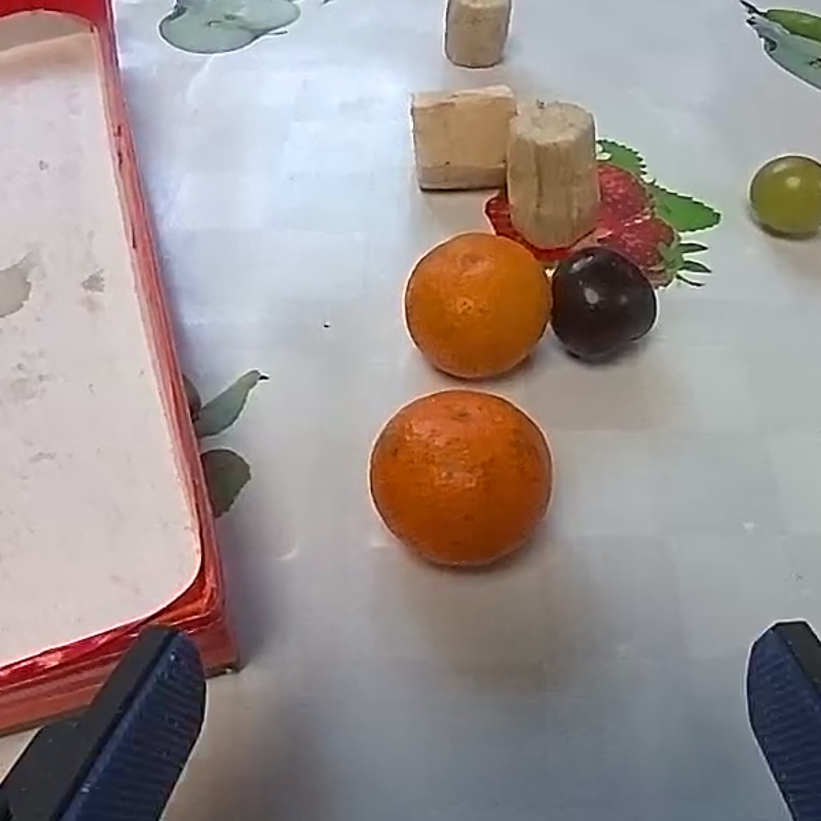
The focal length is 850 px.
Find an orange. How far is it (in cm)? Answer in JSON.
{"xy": [459, 465], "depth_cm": 16.0}
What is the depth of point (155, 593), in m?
0.17
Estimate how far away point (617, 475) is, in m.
0.20
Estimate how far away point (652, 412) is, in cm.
21.0
